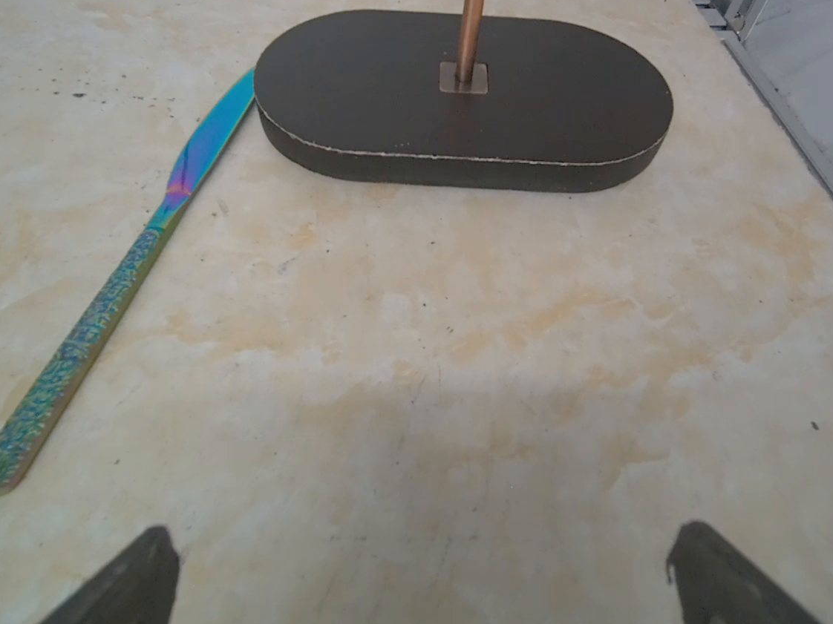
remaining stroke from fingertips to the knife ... 90 mm
